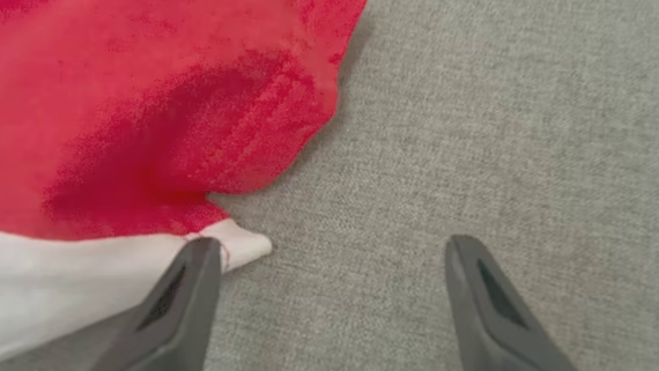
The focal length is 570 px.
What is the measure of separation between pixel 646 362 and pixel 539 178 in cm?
4.6

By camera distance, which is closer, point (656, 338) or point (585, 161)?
point (656, 338)

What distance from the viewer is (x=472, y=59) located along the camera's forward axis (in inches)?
6.13

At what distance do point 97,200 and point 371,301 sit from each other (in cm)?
6.1

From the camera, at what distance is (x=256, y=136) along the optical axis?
132mm

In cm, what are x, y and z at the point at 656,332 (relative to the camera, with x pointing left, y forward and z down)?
(-6.7, 11.3, 3.0)

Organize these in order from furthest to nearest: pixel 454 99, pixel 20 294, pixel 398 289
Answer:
pixel 454 99
pixel 398 289
pixel 20 294

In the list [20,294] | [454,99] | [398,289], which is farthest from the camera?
[454,99]

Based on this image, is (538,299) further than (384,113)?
No

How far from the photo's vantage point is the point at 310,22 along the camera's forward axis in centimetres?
14.7

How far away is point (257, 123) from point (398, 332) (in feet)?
0.184

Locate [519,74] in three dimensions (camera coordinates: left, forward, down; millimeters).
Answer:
(-51, 150, -30)

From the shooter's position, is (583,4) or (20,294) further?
(583,4)

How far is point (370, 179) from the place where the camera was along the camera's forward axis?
14.1 centimetres

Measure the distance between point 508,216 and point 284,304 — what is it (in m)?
0.055

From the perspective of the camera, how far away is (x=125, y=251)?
0.112m

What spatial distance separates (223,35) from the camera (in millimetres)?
123

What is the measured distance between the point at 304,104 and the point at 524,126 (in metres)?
0.055

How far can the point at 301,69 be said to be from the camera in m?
0.131

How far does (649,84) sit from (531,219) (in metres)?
0.051

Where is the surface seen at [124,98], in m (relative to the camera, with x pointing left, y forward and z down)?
(0.039, 0.111, -0.017)

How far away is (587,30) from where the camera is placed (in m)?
0.155

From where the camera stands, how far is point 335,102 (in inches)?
5.58
